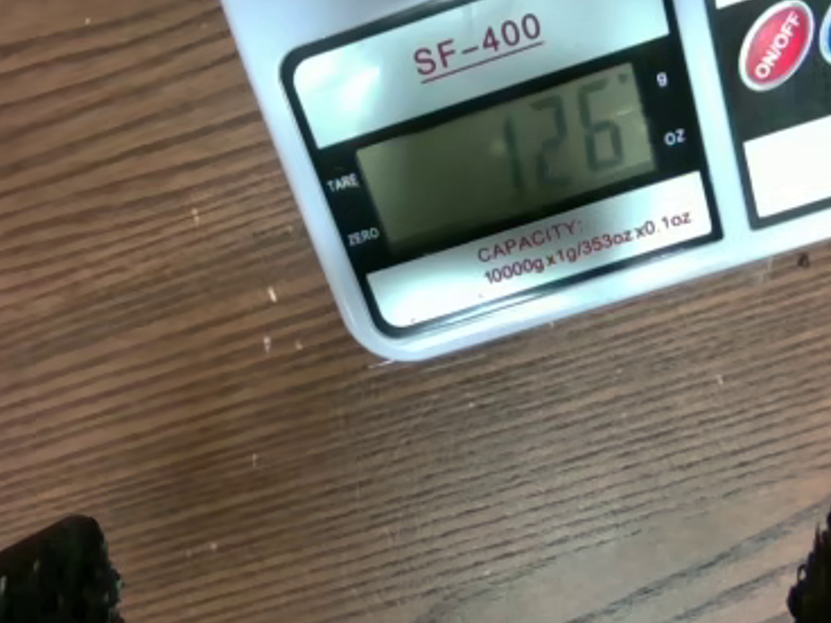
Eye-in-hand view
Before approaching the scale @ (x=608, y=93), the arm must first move 0.025 metres right and 0.048 metres up.
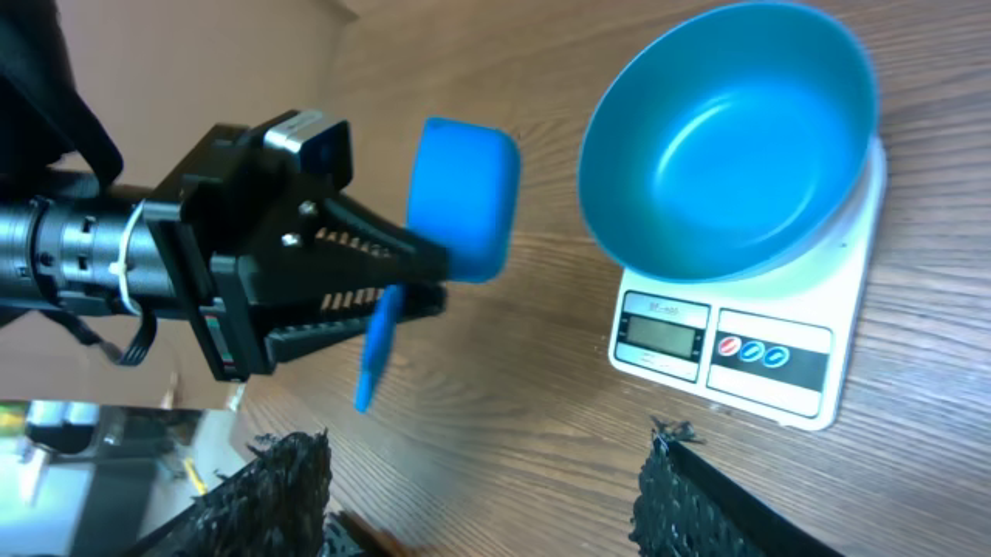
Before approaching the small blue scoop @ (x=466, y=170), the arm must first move 0.012 metres left and 0.020 metres up.
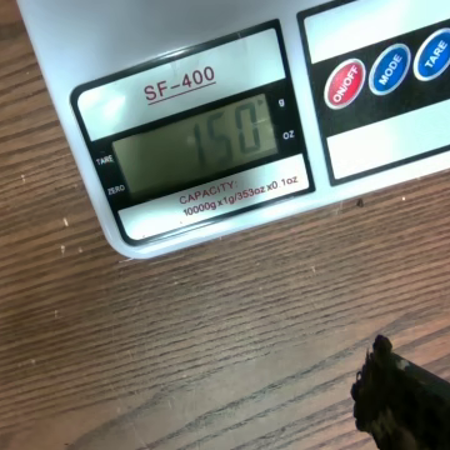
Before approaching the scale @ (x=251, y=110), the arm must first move 0.025 metres right and 0.048 metres up.
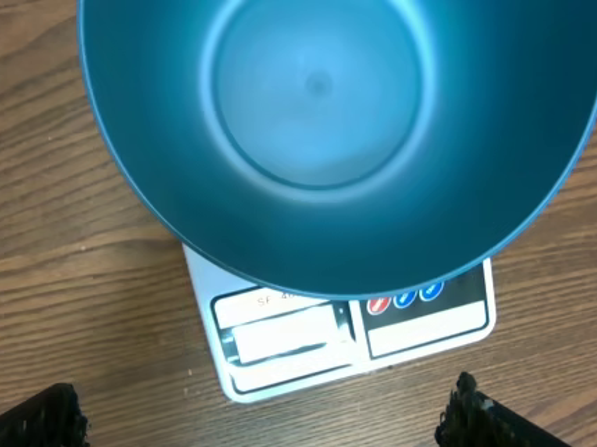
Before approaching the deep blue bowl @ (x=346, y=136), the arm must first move 0.034 metres right and 0.028 metres up.
